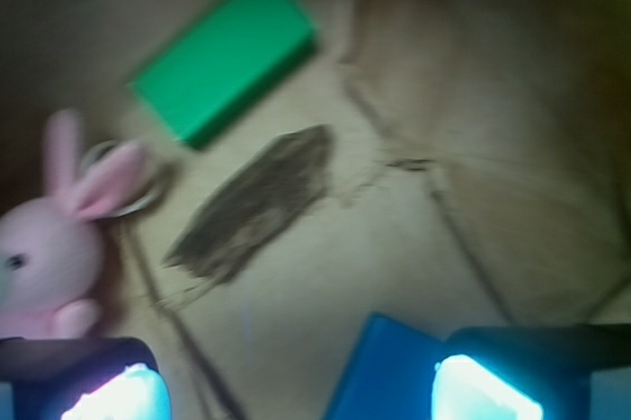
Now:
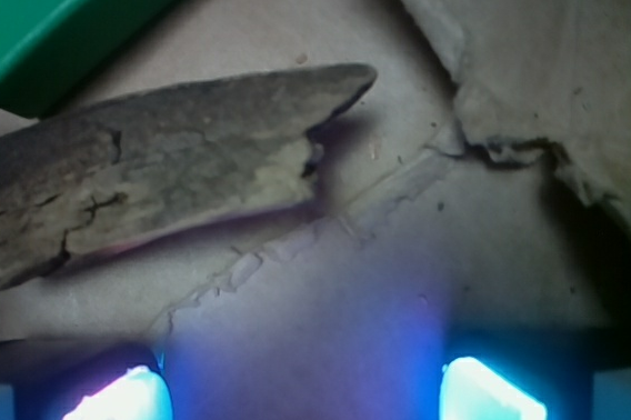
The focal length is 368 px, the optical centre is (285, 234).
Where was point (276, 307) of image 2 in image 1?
[307, 235]
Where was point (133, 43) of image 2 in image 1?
[236, 112]
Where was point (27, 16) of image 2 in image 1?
[197, 106]
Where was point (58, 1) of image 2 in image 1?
[211, 100]
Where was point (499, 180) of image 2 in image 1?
[409, 175]
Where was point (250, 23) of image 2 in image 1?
[292, 102]
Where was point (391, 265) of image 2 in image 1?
[359, 215]
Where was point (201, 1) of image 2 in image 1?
[268, 91]
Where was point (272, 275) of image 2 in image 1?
[305, 220]
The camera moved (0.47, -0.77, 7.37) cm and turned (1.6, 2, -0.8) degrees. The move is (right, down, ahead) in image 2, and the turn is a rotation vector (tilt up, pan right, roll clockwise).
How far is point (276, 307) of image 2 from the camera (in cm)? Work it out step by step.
Match in image 1: (307, 235)
Lens distortion: small
Corrected for the turn = (307, 235) rotated by (-1.6, -2, 0.8) degrees = (294, 245)
Disparity in y = 245 - 307 = -62 px
Pixels from centre = 245 - 234 = 11 px
Depth = (focal length * move down - pixels from centre * move ahead) / disparity = (368 * (-0.77) - 11 * 7.37) / (-62) = (-283.36 - 81.07) / (-62) = -364.43 / (-62) = 5.9 cm
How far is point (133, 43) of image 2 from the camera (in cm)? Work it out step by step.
Match in image 1: (236, 112)
Lens distortion: small
Corrected for the turn = (236, 112) rotated by (-1.6, -2, 0.8) degrees = (225, 122)
Disparity in x = 225 - 133 = 92 px
Pixels from centre = 225 - 285 = -60 px
Depth = (focal length * move right - pixels from centre * move ahead) / disparity = (368 * 0.47 - (-60) * 7.37) / 92 = (172.96 - (-442.2)) / 92 = 615.16 / 92 = 6.7 cm
